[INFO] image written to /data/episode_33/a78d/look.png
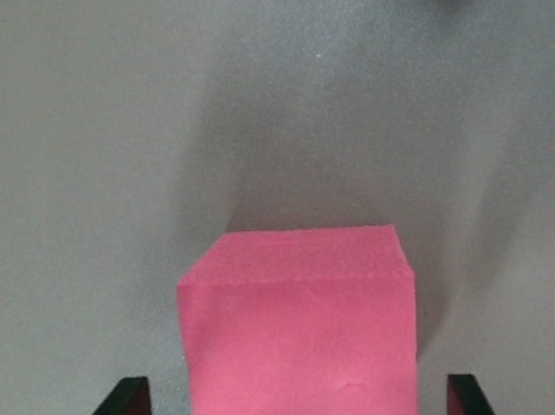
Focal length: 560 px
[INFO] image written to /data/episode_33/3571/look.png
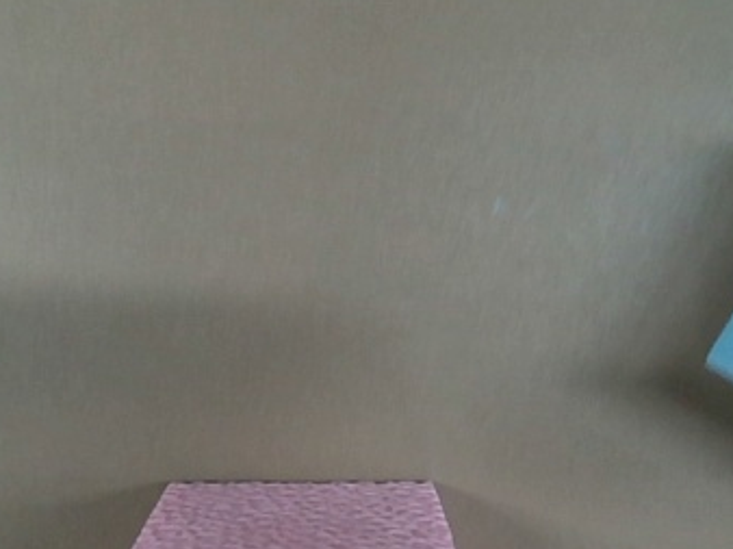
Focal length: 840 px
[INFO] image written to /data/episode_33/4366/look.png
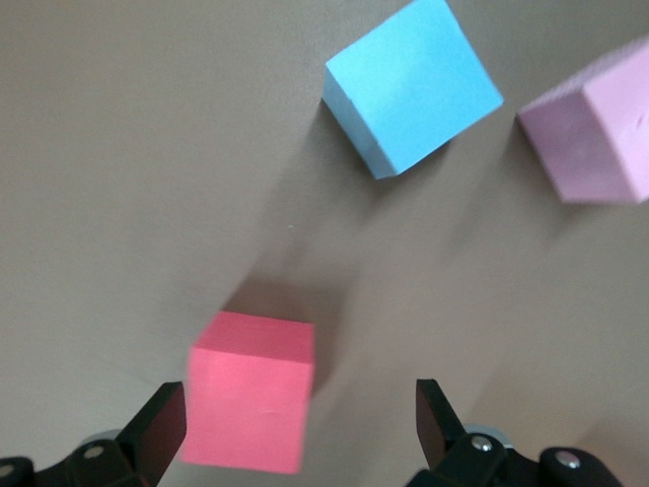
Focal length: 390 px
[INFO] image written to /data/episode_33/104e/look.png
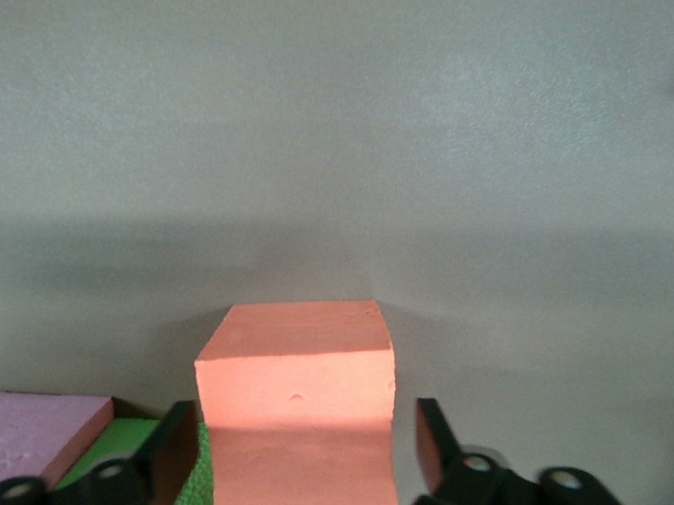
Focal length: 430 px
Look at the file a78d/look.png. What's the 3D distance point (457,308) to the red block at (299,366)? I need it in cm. 8.1 centimeters
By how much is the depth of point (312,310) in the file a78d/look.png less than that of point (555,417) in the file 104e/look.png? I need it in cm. 6.3 centimeters
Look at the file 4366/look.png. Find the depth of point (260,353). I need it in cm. 19.3 centimeters
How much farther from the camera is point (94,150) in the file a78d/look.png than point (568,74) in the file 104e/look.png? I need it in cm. 2.9 centimeters
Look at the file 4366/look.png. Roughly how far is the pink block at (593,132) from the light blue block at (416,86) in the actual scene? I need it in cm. 9.5 centimeters
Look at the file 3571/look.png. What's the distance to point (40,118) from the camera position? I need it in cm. 19.3 centimeters
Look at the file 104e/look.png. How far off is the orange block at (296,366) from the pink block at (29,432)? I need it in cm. 12.6 centimeters
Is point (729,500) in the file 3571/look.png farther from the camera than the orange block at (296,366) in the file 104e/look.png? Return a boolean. true
